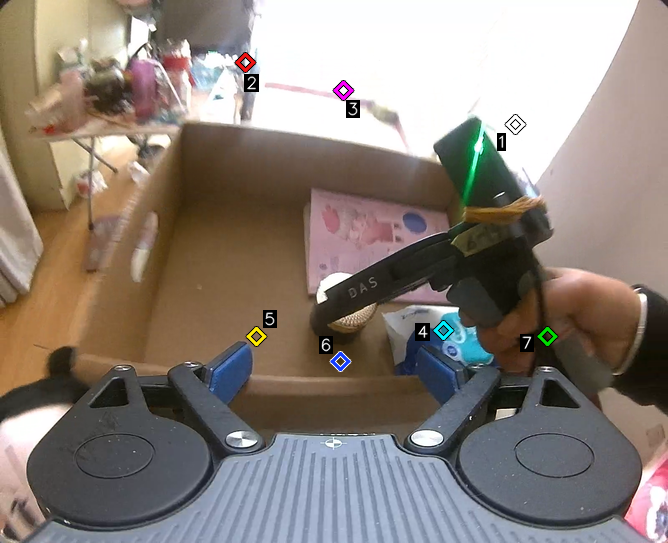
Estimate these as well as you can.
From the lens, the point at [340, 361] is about 29 centimeters away.
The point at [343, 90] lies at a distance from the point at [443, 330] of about 228 centimeters.
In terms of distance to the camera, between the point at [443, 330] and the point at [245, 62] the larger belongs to the point at [245, 62].
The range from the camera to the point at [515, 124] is 129 centimeters.
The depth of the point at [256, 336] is 28 centimeters.
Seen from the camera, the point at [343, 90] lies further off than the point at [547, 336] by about 189 centimeters.
